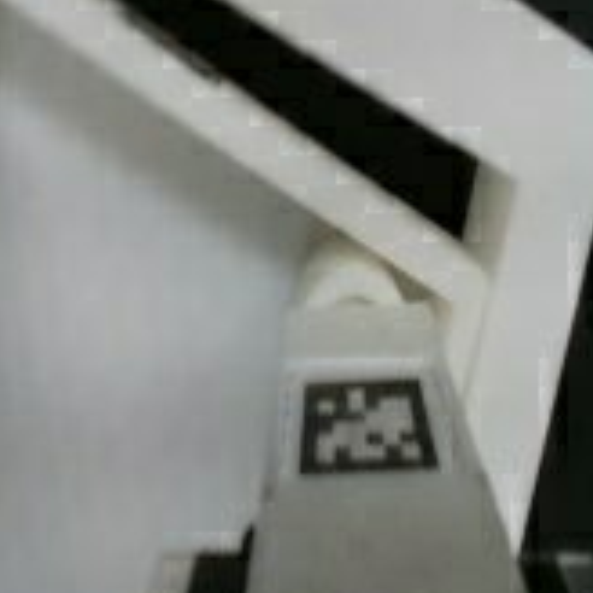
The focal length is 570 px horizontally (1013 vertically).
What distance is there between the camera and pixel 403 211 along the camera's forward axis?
120 mm

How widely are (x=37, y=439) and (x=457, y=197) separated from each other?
12.5cm

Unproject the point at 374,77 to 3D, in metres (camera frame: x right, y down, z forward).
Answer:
(0.018, -0.028, 0.128)

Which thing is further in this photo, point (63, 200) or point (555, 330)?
point (63, 200)

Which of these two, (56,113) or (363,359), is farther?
(56,113)

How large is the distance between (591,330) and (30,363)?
0.16 meters

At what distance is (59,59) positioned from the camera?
0.15 m

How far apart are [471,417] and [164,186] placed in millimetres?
88

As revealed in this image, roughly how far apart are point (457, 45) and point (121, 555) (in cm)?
12.5

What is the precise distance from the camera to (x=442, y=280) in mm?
127

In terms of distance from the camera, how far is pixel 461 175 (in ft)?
0.52

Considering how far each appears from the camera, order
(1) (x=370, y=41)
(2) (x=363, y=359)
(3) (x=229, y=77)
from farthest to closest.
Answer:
(3) (x=229, y=77), (1) (x=370, y=41), (2) (x=363, y=359)

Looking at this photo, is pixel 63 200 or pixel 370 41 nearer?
pixel 370 41

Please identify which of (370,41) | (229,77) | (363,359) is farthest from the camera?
(229,77)

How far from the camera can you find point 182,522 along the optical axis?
17.2 cm

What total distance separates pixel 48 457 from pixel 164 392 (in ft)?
0.11

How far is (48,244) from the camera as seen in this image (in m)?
0.16

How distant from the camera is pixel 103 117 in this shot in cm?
15.7

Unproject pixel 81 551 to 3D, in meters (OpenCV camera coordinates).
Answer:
(-0.063, 0.042, 0.174)

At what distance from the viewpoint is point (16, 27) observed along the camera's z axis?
15.4 centimetres

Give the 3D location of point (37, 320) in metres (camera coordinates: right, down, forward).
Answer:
(-0.071, 0.004, 0.165)

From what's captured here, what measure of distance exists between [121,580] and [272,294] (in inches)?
2.63

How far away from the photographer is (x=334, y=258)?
120 mm
